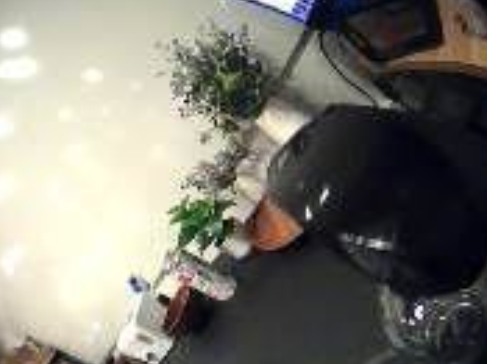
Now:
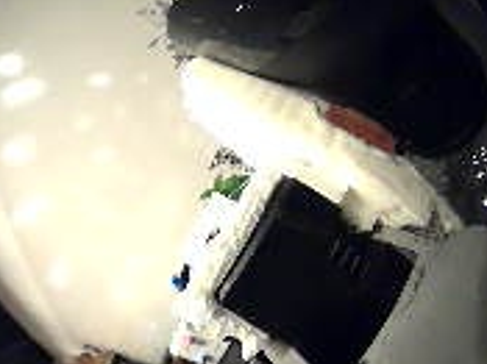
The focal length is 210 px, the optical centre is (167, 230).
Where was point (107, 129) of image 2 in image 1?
[92, 128]
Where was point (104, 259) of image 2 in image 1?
[62, 251]
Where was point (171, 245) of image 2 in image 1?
[127, 250]
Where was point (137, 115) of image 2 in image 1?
[124, 123]
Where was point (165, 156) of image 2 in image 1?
[140, 165]
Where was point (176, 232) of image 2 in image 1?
[137, 235]
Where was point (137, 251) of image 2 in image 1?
[96, 247]
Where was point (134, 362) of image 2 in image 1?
[75, 360]
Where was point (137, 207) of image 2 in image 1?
[105, 206]
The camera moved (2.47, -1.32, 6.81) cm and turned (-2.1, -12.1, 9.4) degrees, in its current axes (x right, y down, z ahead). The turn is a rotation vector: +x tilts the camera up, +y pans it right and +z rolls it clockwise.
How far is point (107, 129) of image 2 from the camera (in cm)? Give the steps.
Same point in image 1: (92, 128)
Lens distortion: too large to triangulate
Depth by eye ≈ 64.5 cm
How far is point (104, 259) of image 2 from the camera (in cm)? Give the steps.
Same point in image 1: (62, 251)
Lens distortion: too large to triangulate
Depth by eye ≈ 109.9 cm
